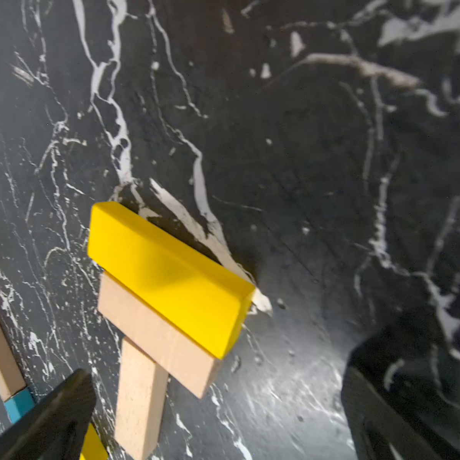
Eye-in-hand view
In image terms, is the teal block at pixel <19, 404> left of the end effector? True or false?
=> true
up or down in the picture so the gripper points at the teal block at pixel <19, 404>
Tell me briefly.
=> I'd say down.
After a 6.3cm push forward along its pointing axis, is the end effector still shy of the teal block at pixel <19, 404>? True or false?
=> true
